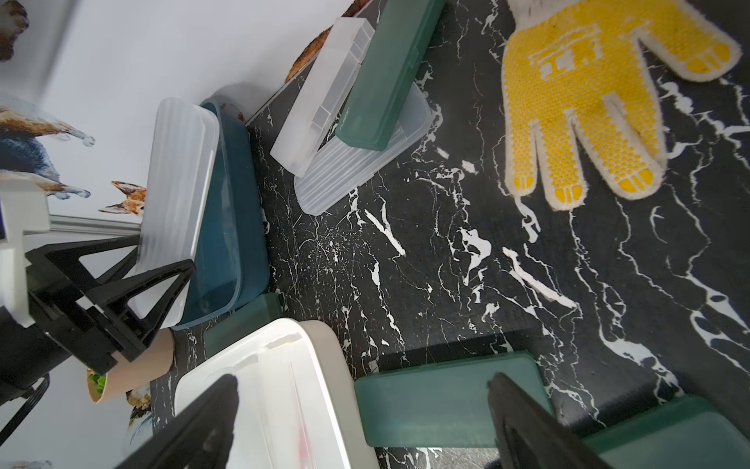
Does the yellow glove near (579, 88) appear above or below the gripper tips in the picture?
above
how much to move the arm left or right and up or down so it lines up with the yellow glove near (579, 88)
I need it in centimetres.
19.3 cm right; 9.4 cm up
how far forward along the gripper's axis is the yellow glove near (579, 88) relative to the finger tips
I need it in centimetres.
20.7 cm
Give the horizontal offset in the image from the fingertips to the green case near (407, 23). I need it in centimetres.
4.6 cm right
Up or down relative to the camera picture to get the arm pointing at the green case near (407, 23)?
up
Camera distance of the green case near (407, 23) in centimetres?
29.4 cm
